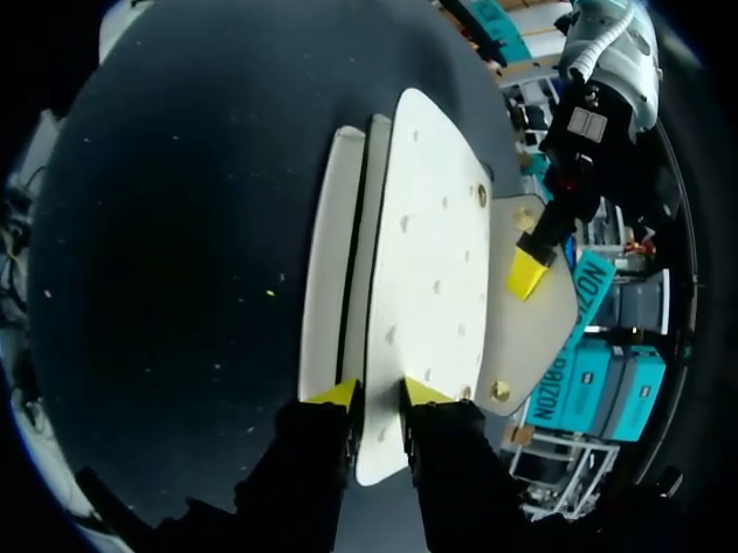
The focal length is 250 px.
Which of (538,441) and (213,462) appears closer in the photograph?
(213,462)

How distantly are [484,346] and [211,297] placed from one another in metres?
0.201

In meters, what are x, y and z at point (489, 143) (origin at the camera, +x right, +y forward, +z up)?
(0.199, 0.339, 0.228)

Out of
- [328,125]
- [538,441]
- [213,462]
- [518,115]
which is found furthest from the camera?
[538,441]

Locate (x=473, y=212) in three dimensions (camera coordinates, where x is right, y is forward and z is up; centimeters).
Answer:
(6.9, 15.2, 4.4)

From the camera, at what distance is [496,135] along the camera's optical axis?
37.9 centimetres

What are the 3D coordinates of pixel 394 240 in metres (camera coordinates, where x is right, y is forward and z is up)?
(0.010, 0.101, 0.015)

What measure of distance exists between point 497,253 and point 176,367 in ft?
0.754

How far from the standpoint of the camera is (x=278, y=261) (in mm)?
121

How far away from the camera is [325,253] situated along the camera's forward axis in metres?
0.137

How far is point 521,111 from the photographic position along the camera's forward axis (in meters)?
1.463

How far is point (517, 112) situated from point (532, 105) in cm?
16.8

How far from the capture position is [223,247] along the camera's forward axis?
10.2 centimetres

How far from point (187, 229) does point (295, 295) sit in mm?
66

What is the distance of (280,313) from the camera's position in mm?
121

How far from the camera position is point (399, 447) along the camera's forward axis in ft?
0.362

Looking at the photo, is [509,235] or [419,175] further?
[509,235]

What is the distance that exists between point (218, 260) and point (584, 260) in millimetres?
948

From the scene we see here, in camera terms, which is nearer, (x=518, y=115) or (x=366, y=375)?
(x=366, y=375)

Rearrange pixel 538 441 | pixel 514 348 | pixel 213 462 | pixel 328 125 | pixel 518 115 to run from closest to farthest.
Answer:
pixel 213 462 → pixel 328 125 → pixel 514 348 → pixel 518 115 → pixel 538 441

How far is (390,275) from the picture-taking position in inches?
3.93

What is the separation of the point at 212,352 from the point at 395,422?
0.313ft

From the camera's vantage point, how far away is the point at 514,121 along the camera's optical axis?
145.7cm
